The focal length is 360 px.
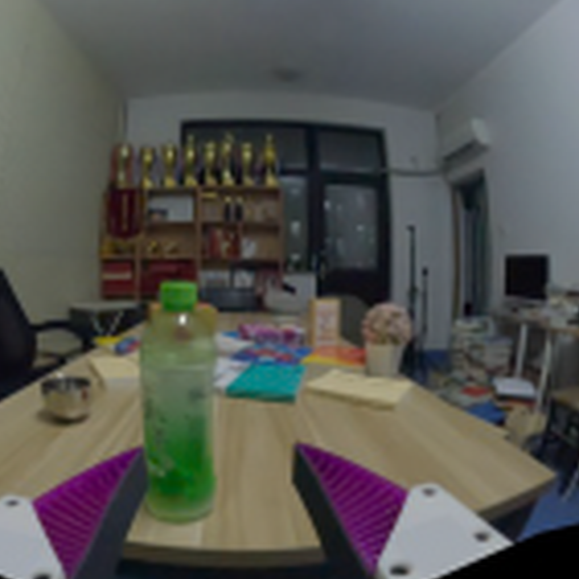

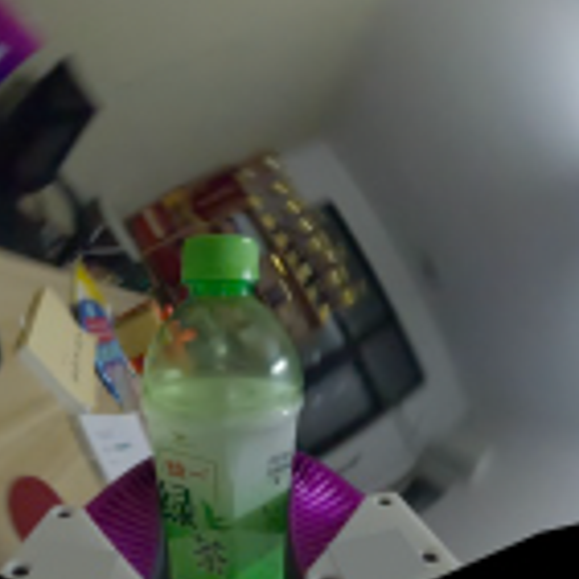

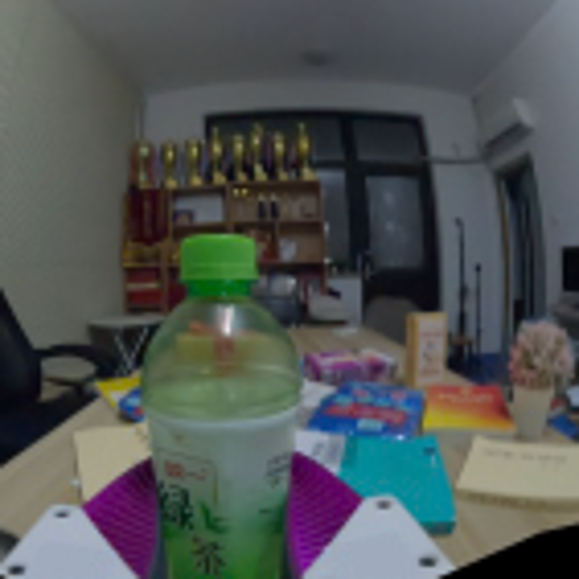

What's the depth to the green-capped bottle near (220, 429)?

~0.3 ft

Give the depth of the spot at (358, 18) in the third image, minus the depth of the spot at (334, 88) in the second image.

-2.0 ft

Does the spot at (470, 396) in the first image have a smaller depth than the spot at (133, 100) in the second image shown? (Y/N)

N

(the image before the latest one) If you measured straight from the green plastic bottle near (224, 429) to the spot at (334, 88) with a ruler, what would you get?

~10.9 ft

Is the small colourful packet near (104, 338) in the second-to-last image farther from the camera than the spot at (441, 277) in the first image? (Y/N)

N

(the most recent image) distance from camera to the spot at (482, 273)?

~11.6 ft

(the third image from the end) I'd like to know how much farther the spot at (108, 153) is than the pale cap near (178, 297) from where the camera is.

~9.4 ft

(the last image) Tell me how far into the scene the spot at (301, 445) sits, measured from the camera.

~1.4 ft

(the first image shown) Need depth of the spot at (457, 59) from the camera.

~8.3 ft

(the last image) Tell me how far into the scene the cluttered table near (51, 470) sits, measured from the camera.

~1.1 ft

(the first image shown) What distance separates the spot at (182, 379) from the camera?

~0.8 ft

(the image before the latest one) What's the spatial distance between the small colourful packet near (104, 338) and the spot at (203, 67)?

~5.8 ft

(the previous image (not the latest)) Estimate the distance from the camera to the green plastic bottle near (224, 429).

~0.3 ft

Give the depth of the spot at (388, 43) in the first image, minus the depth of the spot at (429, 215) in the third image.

-3.2 ft

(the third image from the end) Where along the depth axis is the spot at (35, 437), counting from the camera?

~1.2 ft

